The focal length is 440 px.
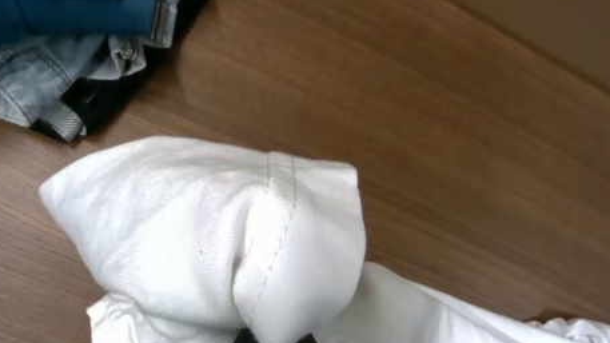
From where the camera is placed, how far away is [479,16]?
47.1 cm

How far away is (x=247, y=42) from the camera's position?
39.1 cm

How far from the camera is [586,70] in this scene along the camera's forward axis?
48.6 centimetres

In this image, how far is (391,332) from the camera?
355 millimetres

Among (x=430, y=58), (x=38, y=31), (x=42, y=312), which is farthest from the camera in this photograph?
(x=430, y=58)

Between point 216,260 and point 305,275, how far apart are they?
0.81 inches

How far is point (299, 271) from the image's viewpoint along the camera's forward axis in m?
0.093

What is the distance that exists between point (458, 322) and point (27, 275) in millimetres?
341

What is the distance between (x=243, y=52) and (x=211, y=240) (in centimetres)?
31.4

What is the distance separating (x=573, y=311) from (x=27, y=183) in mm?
491

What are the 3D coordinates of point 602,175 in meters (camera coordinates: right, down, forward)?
(0.311, 0.005, 0.469)

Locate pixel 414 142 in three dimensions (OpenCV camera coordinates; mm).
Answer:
(102, -27, 415)

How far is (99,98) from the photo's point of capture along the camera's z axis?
320 millimetres

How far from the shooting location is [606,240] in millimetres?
450

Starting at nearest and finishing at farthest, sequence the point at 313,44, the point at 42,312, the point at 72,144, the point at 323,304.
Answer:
the point at 323,304, the point at 42,312, the point at 72,144, the point at 313,44

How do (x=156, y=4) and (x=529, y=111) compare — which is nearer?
(x=156, y=4)

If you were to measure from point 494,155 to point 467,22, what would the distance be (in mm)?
145

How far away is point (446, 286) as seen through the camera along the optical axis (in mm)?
388

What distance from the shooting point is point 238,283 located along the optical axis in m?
0.093

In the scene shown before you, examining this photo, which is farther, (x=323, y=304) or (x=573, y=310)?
(x=573, y=310)

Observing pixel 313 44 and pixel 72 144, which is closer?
pixel 72 144

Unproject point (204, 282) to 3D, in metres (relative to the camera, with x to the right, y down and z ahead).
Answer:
(-0.023, 0.025, 0.098)

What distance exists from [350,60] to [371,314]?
23.0 centimetres
